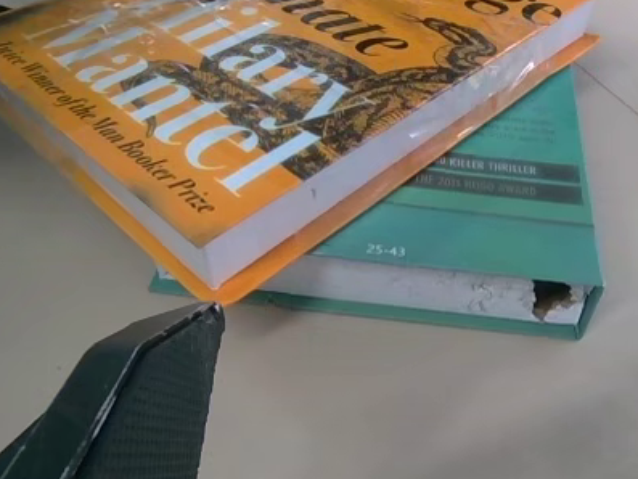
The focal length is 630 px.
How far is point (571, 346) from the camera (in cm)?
21.4
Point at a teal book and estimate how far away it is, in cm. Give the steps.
Location: (484, 243)
Edge pixels: (408, 182), (517, 331)
Size in pixels = sqrt((517 - 408)^2 + (331 - 182)^2) = 185 px
Real size: about 6.5 cm
Distance = focal length * real size / size in pixels = 630 * 6.5 / 185 = 22.1 cm
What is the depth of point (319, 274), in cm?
20.8
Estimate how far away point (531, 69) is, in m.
0.268
